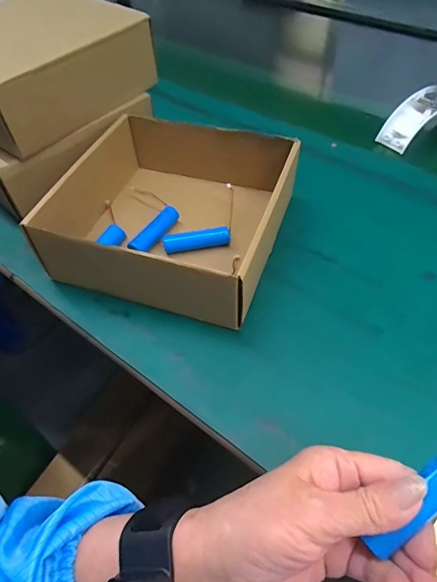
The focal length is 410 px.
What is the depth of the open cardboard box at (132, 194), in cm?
41.0
